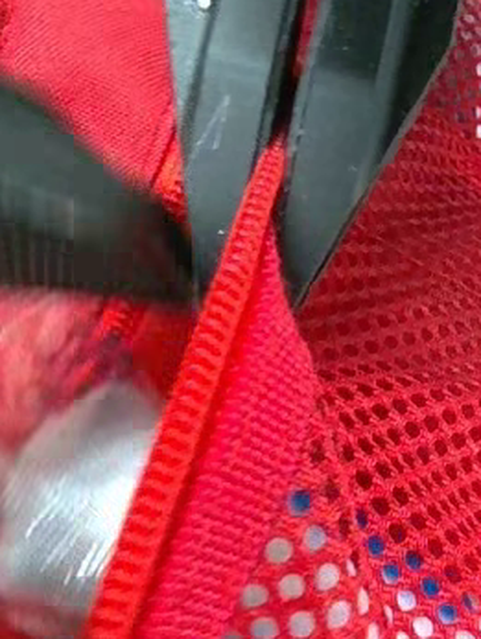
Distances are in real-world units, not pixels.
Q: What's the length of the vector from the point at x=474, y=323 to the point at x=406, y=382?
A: 2.0 centimetres
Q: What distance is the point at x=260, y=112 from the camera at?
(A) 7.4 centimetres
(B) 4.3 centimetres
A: (A)
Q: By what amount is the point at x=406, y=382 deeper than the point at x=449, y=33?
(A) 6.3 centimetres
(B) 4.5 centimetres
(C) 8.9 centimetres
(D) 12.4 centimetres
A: (B)
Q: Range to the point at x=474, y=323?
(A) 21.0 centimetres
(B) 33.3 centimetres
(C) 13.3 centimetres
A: (C)
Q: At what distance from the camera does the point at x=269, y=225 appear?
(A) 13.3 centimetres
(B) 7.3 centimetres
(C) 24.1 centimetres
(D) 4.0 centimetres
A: (B)
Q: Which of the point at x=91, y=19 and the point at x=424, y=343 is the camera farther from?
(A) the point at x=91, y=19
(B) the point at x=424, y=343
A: (A)
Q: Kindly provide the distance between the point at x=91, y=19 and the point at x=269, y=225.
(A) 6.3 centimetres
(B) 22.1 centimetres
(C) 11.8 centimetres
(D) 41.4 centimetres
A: (C)
